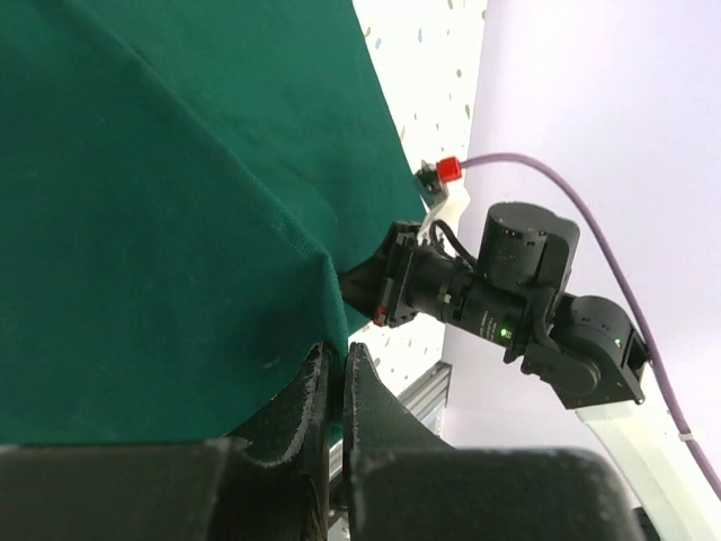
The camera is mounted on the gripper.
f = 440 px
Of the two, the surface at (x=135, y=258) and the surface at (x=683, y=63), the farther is the surface at (x=683, y=63).
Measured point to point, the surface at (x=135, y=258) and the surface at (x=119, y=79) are 3.8 in apart.
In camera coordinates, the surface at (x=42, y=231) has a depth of 9.1 in.
